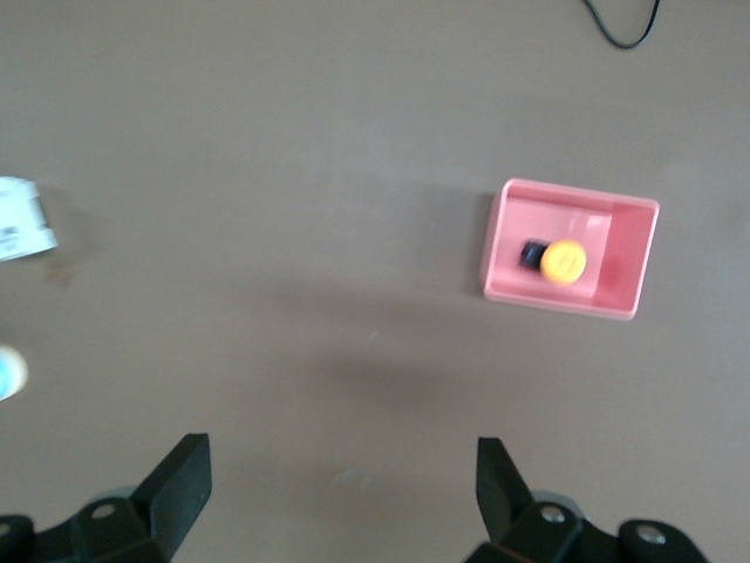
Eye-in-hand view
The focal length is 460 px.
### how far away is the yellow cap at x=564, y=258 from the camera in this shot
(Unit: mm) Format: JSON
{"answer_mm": 407}

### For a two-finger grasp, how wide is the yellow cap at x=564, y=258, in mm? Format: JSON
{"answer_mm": 40}

